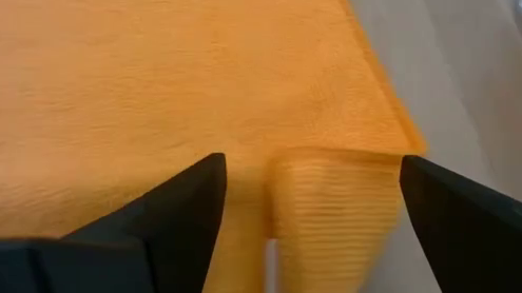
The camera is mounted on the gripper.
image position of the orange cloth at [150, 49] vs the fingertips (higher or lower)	Higher.
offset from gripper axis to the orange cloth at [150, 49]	Left by 2.3 in and up by 1.4 in.
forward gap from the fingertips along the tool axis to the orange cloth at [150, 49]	1.4 in.
